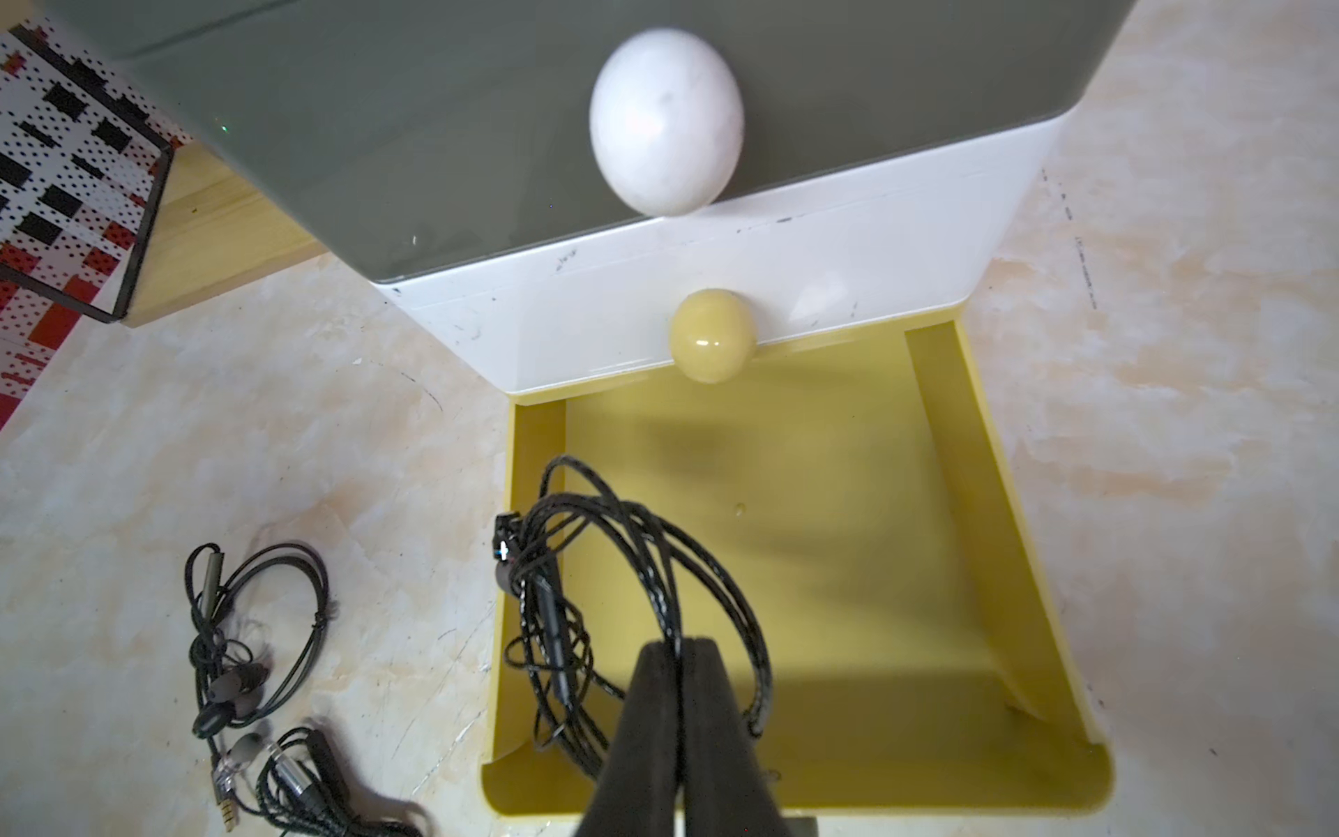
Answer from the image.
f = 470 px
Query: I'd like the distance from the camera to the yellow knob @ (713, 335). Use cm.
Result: 14.6 centimetres
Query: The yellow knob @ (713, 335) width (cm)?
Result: 2.8 centimetres
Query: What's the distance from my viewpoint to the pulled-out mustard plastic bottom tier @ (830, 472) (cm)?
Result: 23.1 centimetres
